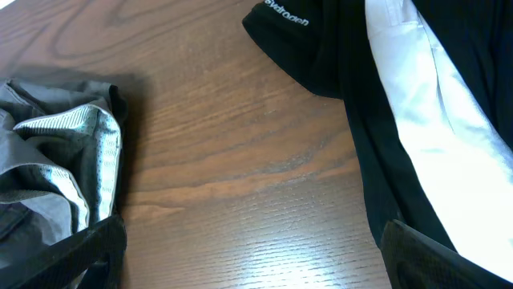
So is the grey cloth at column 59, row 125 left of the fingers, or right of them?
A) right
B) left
B
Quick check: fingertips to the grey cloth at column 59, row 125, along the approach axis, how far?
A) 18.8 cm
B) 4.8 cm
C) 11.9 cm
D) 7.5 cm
A
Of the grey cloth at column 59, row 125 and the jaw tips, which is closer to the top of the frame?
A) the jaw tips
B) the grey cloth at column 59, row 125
B
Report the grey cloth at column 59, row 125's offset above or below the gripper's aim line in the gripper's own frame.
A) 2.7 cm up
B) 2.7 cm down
B
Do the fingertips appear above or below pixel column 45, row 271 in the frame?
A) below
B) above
B
